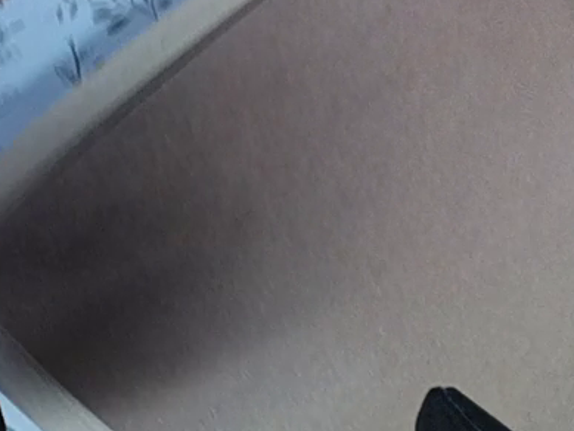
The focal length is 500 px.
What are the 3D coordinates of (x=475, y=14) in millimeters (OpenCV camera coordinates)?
(104, -104, 242)

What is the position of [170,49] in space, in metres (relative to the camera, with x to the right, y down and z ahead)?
(-0.042, -0.061, 0.174)

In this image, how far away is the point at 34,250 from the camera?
0.15 m

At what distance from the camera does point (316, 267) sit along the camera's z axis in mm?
191

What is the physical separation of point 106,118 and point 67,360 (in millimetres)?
85

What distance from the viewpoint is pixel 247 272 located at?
0.589 feet

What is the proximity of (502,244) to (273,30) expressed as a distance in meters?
0.15

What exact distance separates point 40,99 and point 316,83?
109mm

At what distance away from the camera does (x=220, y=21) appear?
183 millimetres

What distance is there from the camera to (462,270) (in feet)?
0.73

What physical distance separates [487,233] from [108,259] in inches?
6.69

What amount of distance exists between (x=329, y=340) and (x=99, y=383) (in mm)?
87

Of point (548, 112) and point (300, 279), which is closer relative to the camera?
point (300, 279)

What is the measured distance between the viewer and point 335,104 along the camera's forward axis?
19.8 cm

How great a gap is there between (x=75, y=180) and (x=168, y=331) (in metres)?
0.06

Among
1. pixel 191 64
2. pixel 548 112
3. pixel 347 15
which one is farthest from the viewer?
pixel 548 112

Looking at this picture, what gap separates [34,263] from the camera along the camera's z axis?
0.15 metres

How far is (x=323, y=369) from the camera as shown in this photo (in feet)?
0.62

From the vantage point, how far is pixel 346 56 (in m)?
0.20

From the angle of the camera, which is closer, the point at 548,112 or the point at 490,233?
the point at 490,233

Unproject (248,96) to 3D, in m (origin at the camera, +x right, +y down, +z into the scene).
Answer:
(-0.014, -0.044, 0.184)

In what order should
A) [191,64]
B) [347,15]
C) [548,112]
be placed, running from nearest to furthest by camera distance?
1. [191,64]
2. [347,15]
3. [548,112]

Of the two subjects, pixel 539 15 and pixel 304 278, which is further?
pixel 539 15
